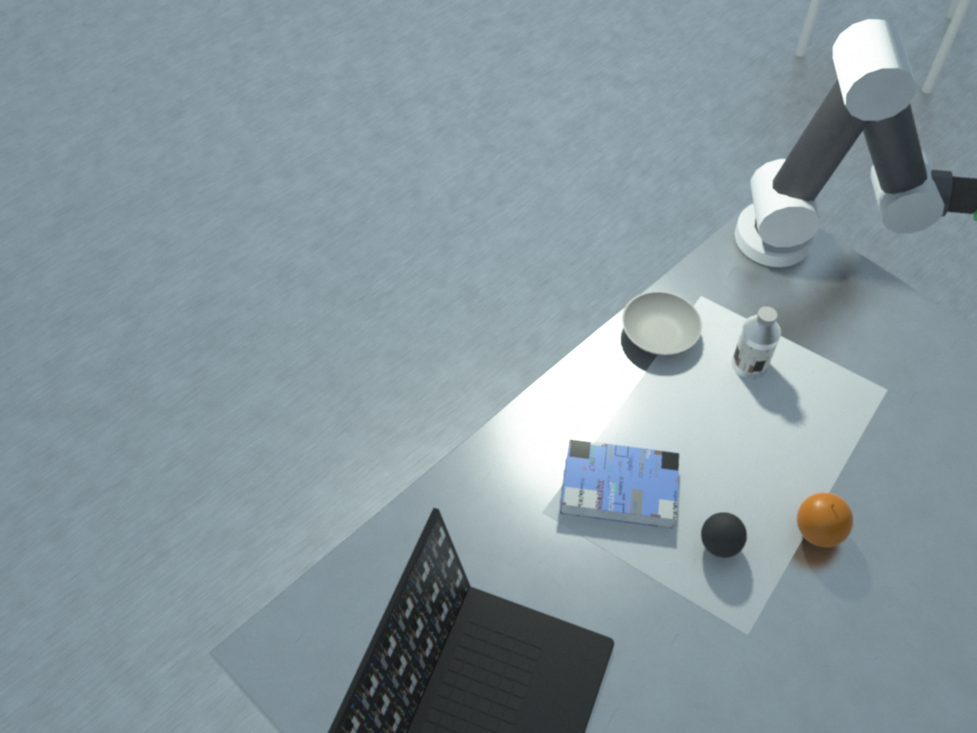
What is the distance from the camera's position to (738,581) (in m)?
1.675

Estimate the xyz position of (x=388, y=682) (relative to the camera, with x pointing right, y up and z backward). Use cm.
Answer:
(-12.6, -40.0, -143.8)

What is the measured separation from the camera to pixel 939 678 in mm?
1595

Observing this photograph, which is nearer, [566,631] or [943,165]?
[566,631]

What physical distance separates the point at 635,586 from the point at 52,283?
1806mm

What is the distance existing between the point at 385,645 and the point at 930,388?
103.6cm

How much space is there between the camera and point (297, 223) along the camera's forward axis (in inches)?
116.02

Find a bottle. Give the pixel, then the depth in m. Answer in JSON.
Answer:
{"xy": [756, 344], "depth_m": 1.817}

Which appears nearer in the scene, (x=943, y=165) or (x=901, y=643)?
(x=901, y=643)

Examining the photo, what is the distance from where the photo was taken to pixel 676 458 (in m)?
1.761

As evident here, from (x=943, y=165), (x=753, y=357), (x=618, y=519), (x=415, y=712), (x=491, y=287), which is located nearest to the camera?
(x=415, y=712)

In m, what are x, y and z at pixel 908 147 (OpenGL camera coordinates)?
(0.694, 0.362, -1.878)

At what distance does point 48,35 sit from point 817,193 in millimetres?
2446

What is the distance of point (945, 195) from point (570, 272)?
3.494ft

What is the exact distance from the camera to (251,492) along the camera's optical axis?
2.480m

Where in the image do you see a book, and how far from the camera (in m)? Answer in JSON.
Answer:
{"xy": [620, 484], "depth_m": 1.733}

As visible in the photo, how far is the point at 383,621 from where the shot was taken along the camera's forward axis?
1.402 m

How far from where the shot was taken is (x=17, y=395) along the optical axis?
8.574 ft

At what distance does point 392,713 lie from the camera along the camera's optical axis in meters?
1.464
